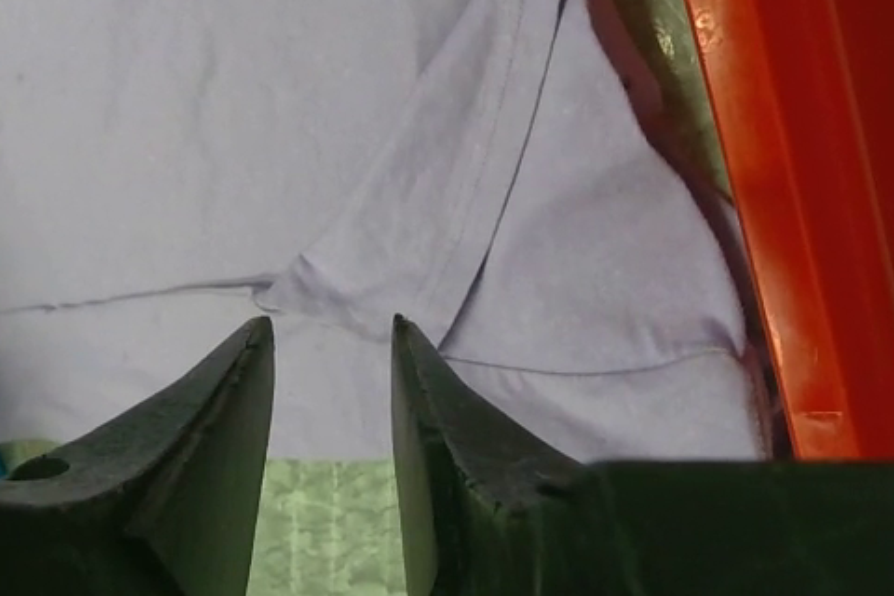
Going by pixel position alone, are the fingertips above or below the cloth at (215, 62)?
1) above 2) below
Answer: 2
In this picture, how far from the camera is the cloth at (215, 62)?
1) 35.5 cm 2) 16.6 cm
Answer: 1
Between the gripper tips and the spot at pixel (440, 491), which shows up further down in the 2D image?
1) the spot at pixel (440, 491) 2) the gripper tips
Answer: 1
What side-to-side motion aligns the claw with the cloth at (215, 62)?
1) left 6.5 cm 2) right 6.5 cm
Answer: 1
